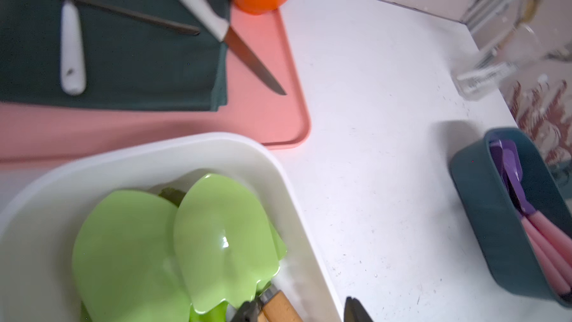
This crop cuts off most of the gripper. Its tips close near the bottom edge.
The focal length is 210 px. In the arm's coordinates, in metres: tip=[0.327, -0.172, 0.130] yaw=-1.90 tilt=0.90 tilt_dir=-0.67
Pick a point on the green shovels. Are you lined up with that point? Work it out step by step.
Green shovels: pixel (224, 237)
Where the gripper would land if lowered straight down: (256, 292)
Offset right in the picture: about -0.030 m
Offset up in the picture: about 0.039 m
Picture right, in the arm's axes = (cos(yaw), sin(yaw)) = (cos(-1.90), sin(-1.90)) = (-0.323, -0.946)
Picture up, in the arm's axes = (-sin(yaw), cos(yaw)) = (0.946, -0.323)
Move = offset right * picture right + offset up * picture up = -0.030 * (-0.323, -0.946) + 0.039 * (0.946, -0.323) = (0.047, 0.016) m
Goal = tip + move = (0.327, -0.172) + (0.047, 0.016) = (0.374, -0.156) m
Length of the move = sqrt(0.047^2 + 0.016^2) = 0.050 m
Lined up (within 0.02 m)? 0.050 >= 0.02, so no
